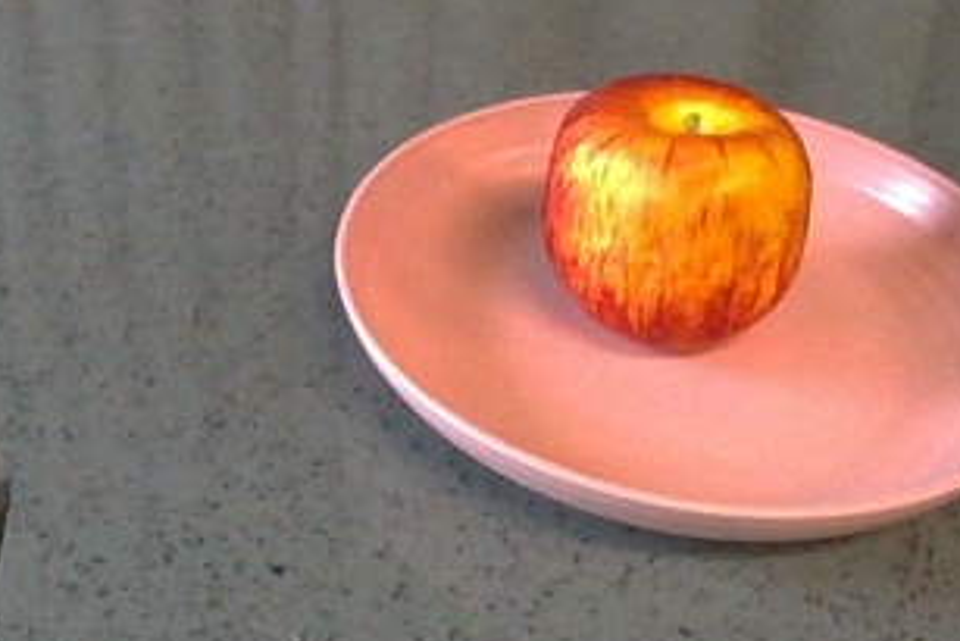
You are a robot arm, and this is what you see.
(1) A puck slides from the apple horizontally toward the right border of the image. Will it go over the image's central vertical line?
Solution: no
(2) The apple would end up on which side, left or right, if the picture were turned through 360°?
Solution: right
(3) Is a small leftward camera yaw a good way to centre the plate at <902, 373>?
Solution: no
